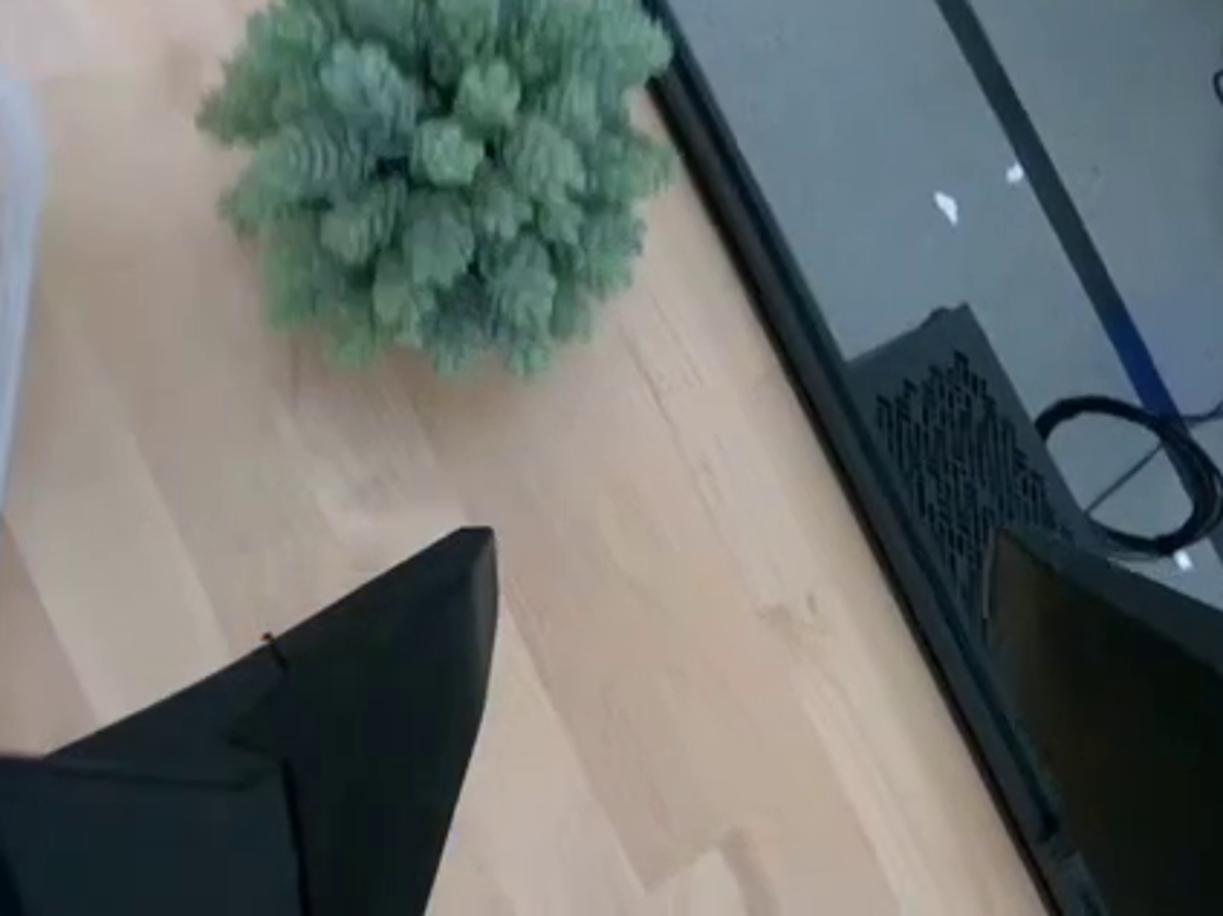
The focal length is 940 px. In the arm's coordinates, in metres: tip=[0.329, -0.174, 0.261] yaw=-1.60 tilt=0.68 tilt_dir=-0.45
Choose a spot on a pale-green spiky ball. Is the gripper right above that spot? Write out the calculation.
Pale-green spiky ball: pixel (429, 82)
Spot straight below the gripper: (454, 621)
Offset right in the picture ≈ -0.031 m
Offset up in the picture ≈ 0.151 m
Picture right, in the arm's axes = (cos(yaw), sin(yaw)) = (cos(-1.60), sin(-1.60)) = (-0.029, -1.000)
Picture up, in the arm's axes = (-sin(yaw), cos(yaw)) = (1.000, -0.029)
Move = offset right × picture right + offset up × picture up = -0.031 × (-0.029, -1.000) + 0.151 × (1.000, -0.029) = (0.152, 0.027) m
Goal = tip + move = (0.329, -0.174) + (0.152, 0.027) = (0.481, -0.147) m
Distance to move = √(0.152² + 0.027²) = 0.154 m
Lined up (within 0.02 m)? 0.154 ≥ 0.02, so no
